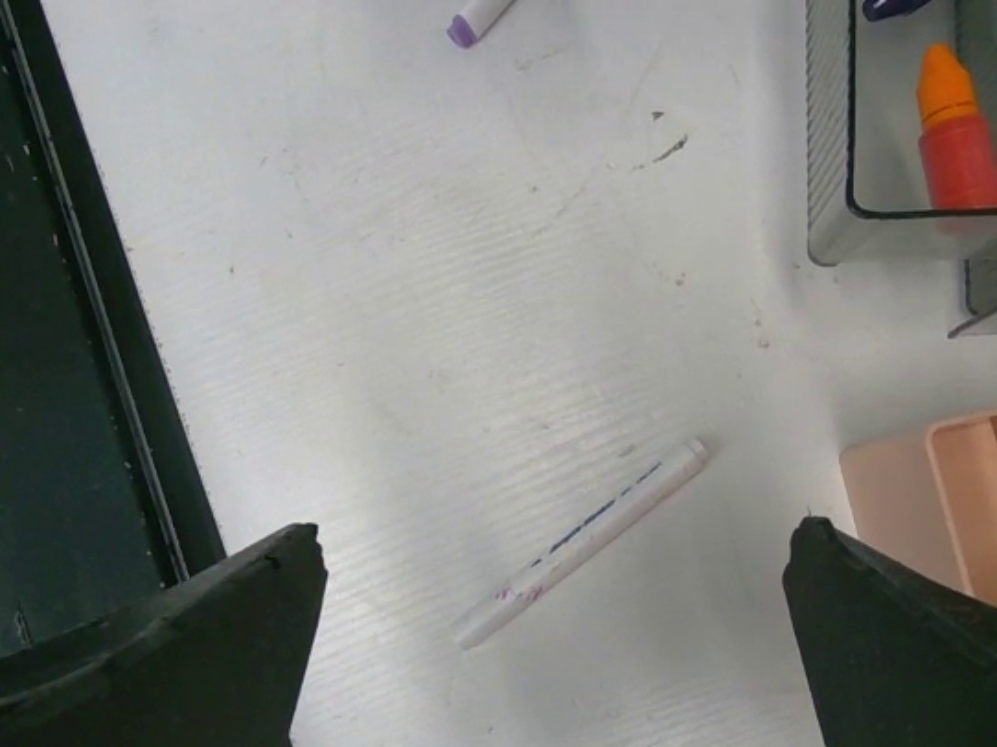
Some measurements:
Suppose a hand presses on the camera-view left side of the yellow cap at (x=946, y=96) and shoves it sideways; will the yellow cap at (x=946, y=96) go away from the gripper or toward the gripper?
Away from the gripper

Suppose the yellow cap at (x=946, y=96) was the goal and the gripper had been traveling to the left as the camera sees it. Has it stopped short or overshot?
Overshot

